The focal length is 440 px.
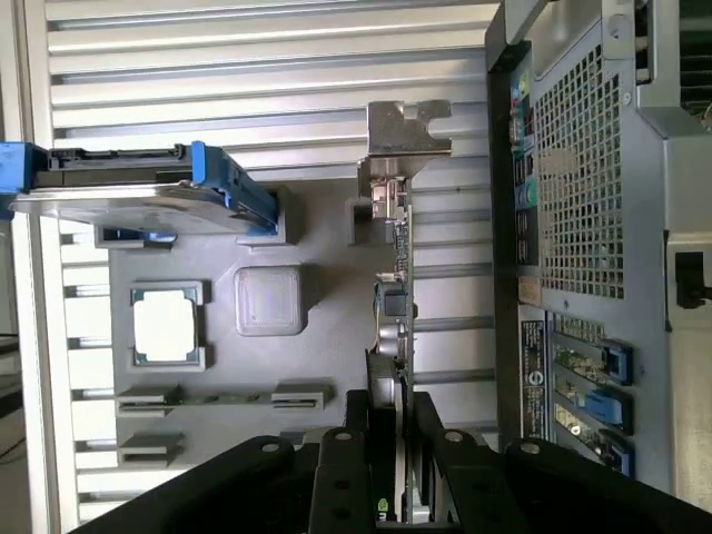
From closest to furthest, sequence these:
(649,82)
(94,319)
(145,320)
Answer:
(649,82) < (145,320) < (94,319)

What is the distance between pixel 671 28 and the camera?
165 millimetres

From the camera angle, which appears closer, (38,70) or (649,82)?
(649,82)

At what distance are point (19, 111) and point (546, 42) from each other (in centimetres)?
37.3

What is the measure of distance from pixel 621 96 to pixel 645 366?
10.8 centimetres

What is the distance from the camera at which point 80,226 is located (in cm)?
33.1

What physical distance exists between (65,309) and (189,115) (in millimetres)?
177

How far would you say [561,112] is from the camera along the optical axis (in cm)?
23.2

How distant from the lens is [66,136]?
33.3 cm

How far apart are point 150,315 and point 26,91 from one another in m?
0.20

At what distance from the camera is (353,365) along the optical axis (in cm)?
32.4

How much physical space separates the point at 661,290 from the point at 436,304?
0.591 feet

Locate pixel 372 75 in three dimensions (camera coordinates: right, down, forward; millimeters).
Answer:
(13, -147, 325)

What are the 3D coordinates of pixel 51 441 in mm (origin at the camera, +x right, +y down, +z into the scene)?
(-235, 131, 336)

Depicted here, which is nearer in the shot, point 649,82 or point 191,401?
point 649,82

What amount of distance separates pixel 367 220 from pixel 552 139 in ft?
0.41

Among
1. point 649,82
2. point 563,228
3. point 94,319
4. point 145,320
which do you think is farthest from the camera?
point 94,319

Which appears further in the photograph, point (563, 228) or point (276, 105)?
point (276, 105)

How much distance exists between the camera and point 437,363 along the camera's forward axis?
0.33 m

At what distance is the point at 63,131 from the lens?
333 millimetres

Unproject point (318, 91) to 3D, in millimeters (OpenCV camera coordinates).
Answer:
(-27, -135, 328)

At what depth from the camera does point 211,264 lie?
0.32 meters

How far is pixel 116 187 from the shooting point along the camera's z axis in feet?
0.57
